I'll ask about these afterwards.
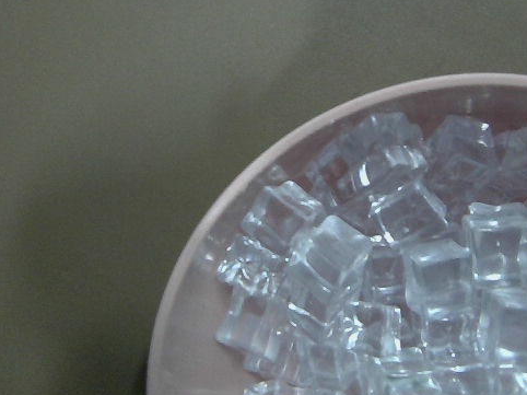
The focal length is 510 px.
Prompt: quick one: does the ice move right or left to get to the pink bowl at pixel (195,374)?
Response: Left.

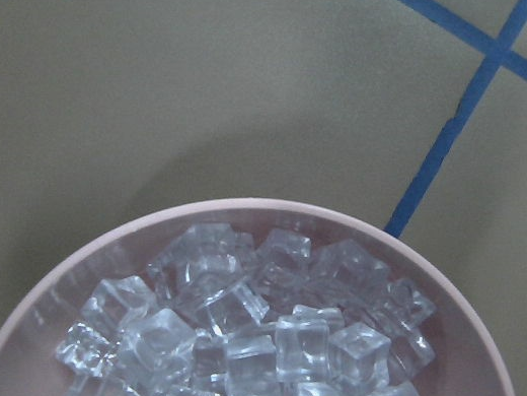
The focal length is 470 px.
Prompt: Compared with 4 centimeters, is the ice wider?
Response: No.

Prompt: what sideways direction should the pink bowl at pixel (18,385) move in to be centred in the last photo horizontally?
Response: Right.

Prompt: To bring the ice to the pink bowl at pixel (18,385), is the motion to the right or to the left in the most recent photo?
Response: Left.

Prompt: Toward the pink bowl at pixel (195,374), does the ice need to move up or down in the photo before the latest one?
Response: Down.

